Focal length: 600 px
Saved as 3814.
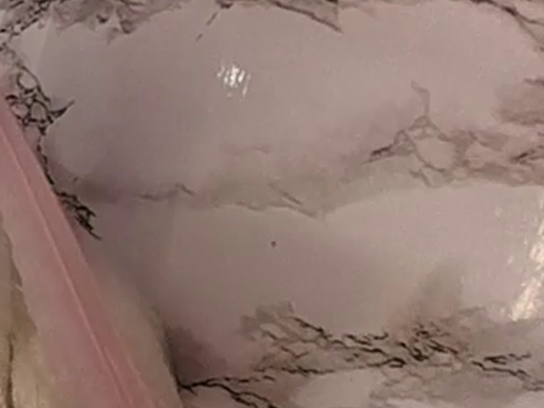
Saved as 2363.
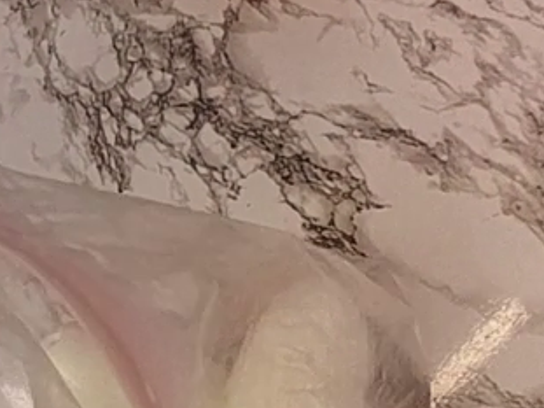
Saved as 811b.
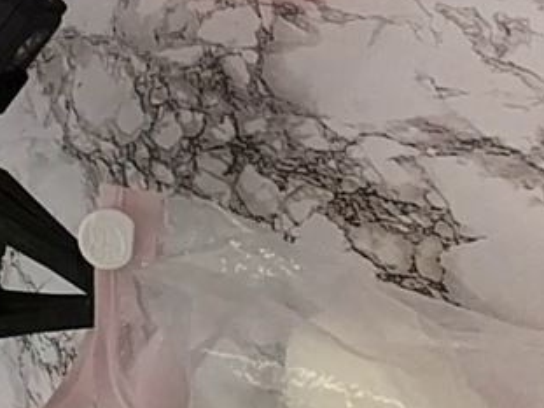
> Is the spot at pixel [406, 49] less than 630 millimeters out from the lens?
yes
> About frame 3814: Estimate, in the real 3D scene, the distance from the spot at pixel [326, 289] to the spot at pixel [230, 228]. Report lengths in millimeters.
39 millimeters
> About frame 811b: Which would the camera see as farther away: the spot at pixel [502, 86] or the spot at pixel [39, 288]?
the spot at pixel [39, 288]
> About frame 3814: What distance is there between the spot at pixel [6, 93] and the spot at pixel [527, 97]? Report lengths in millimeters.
224 millimeters
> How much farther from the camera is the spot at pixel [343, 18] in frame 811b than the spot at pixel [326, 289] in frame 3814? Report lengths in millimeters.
228 millimeters
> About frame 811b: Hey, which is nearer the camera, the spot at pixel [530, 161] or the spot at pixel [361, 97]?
the spot at pixel [530, 161]
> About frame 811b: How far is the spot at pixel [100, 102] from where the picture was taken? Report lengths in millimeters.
467 millimeters
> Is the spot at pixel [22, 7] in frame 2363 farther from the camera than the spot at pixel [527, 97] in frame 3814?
yes
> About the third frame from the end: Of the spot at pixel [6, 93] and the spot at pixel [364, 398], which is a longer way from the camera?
the spot at pixel [6, 93]
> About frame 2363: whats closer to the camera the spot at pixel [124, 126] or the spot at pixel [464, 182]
the spot at pixel [464, 182]
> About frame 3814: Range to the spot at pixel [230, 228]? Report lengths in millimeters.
196 millimeters
